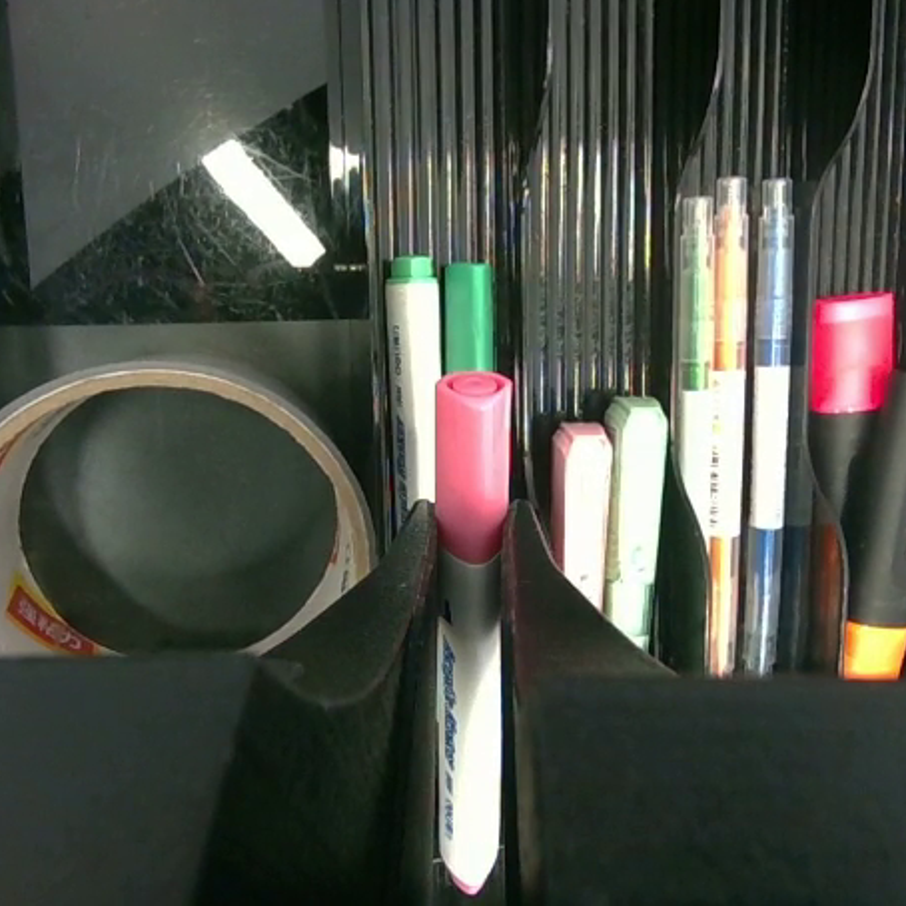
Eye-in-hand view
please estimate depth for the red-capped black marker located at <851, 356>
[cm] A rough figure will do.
It's about 22 centimeters away.
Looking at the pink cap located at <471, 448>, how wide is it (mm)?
My estimate is 12 millimeters.
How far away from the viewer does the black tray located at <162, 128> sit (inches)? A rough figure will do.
Somewhere near 7 inches.
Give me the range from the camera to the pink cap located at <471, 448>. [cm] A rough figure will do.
It's about 13 centimeters away.
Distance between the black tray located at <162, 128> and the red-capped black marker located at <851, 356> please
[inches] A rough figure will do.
roughly 8 inches
